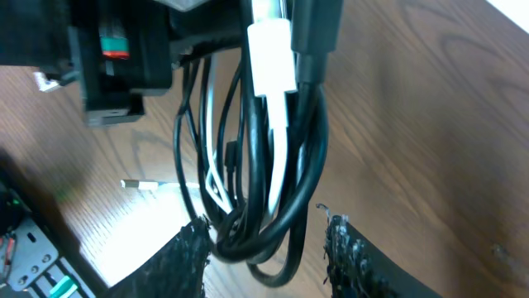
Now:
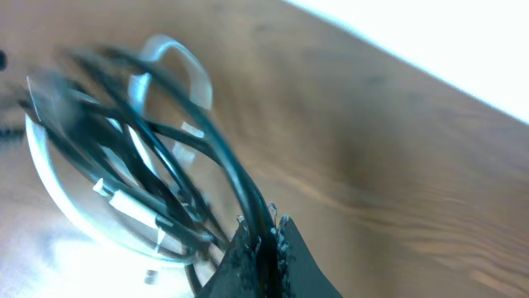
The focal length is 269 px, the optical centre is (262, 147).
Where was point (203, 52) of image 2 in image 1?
[387, 44]
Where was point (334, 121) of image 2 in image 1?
[523, 171]
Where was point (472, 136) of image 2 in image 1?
out of view
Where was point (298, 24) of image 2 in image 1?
[516, 35]
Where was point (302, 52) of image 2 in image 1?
[507, 73]
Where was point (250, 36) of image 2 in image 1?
[448, 37]
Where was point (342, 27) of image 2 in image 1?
out of view
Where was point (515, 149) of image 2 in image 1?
out of view
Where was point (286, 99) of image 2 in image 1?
[468, 126]
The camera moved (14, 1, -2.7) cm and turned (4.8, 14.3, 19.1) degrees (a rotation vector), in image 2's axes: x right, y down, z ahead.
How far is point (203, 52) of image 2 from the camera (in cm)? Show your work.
In image 1: (387, 44)
Lens distortion: small
Corrected for the turn = (387, 44) rotated by (-4.8, -14.3, -19.1) degrees = (279, 53)
Parallax in x = 279 - 203 = 76 px
Pixels from centre = 279 - 262 = 17 px
Depth = (focal length * move right - pixels from centre * move ahead) / parallax = (269 * 14 - 17 * (-2.7)) / 76 = (3766 - (-45.9)) / 76 = 3811.9 / 76 = 50.2 cm
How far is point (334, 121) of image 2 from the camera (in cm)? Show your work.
In image 1: (523, 171)
Lens distortion: small
Corrected for the turn = (523, 171) rotated by (-4.8, -14.3, -19.1) degrees = (415, 125)
Parallax in x = 415 - 334 = 81 px
Pixels from centre = 415 - 262 = 153 px
Depth = (focal length * move right - pixels from centre * move ahead) / parallax = (269 * 14 - 153 * (-2.7)) / 81 = (3766 - (-413.1)) / 81 = 4179.1 / 81 = 51.6 cm
